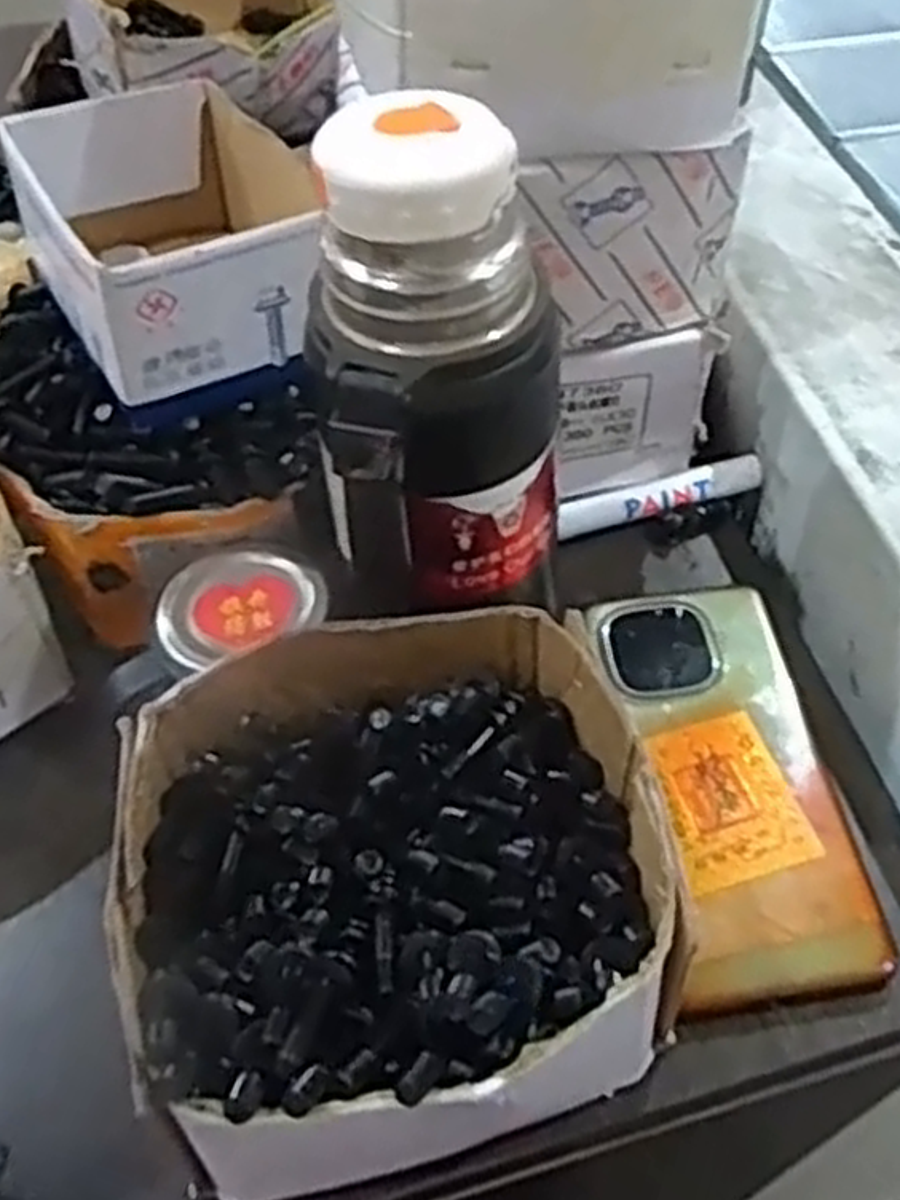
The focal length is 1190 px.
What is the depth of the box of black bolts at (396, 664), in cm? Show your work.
Edge pixels: (396, 618), (396, 1174)
Actual size ≈ 16.8 cm
Apparent size = 1174 − 618 = 556 px
Distance from the camera = focal length × actual size ÷ apparent size = 1190 × 16.8 ÷ 556 = 36.0 cm
